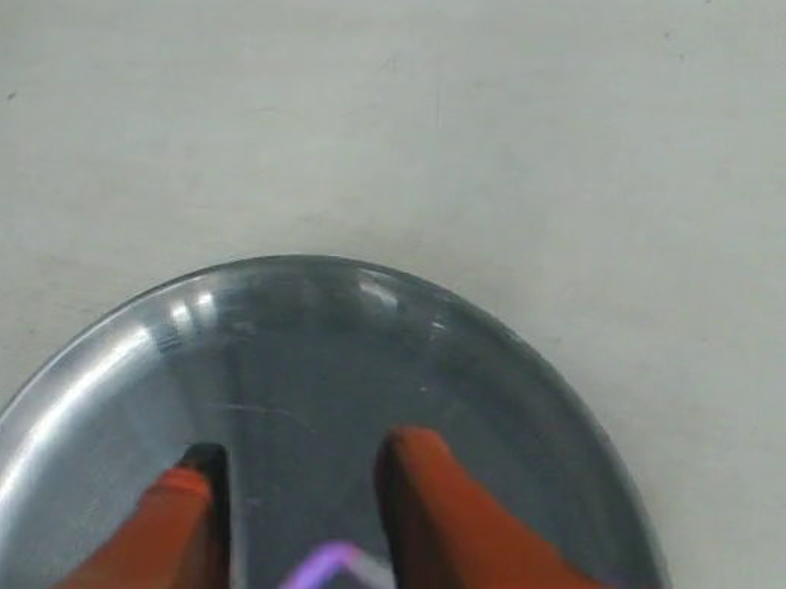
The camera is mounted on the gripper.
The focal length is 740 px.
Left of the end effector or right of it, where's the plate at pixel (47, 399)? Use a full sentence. For alignment with the plate, the direction of travel is left.
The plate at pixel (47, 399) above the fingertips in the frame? Yes.
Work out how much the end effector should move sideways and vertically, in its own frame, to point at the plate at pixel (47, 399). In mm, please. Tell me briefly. Go 102 mm left and 73 mm down.
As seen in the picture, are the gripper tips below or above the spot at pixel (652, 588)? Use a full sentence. In the picture, the gripper tips are above the spot at pixel (652, 588).
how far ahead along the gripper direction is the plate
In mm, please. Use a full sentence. The approach-axis offset between the TCP and the plate is 163 mm.
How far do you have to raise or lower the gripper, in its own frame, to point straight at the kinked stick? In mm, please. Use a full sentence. In the eye-in-hand camera, the up/down gap between the gripper's aim and the kinked stick is 116 mm down.
